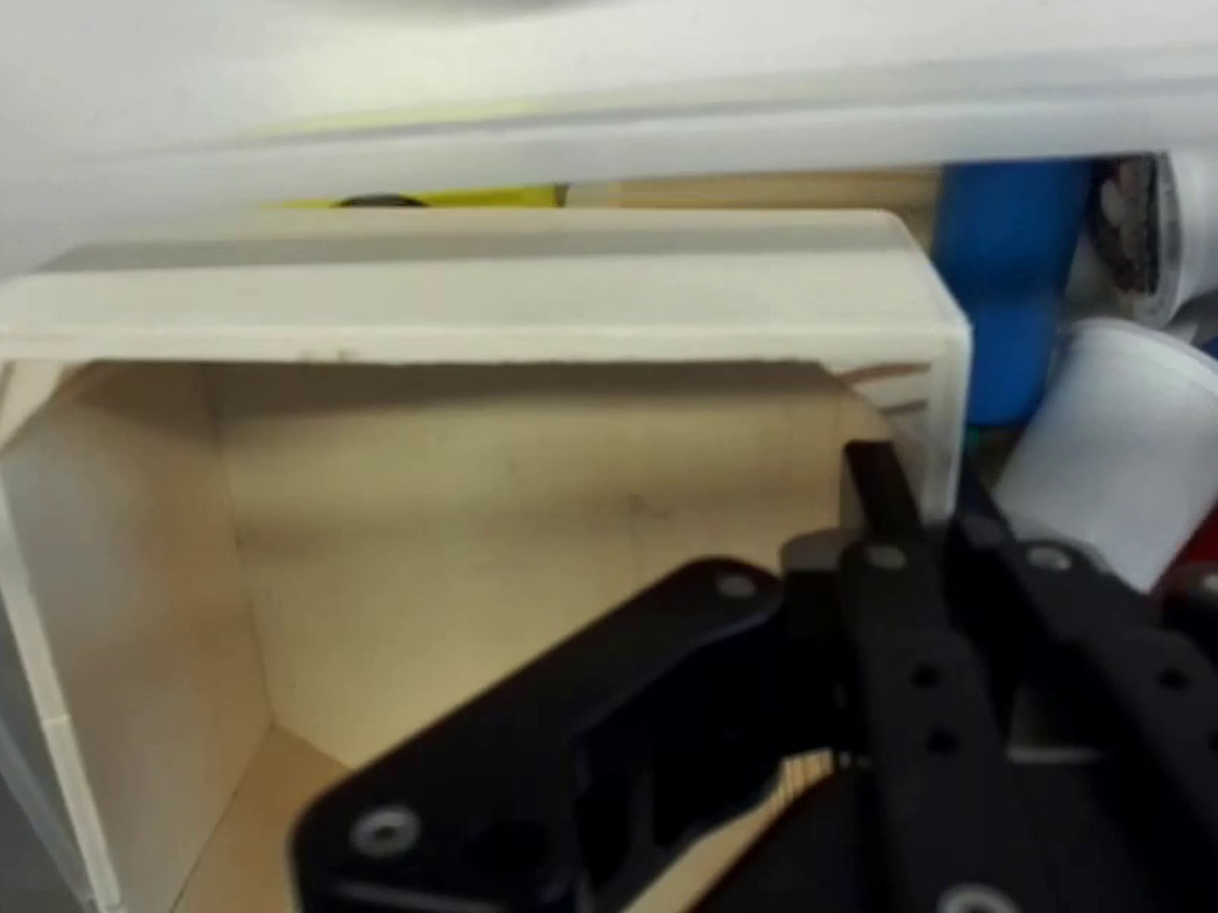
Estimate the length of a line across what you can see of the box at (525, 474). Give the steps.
Physical span ~ 14.6 cm
Endpoints: (14, 632), (968, 338)
Apparent span = sqrt((968 - 14)**2 + (632 - 338)**2) = 998 px
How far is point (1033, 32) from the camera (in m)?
0.217
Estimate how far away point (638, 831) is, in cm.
10.6
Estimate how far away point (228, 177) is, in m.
0.235
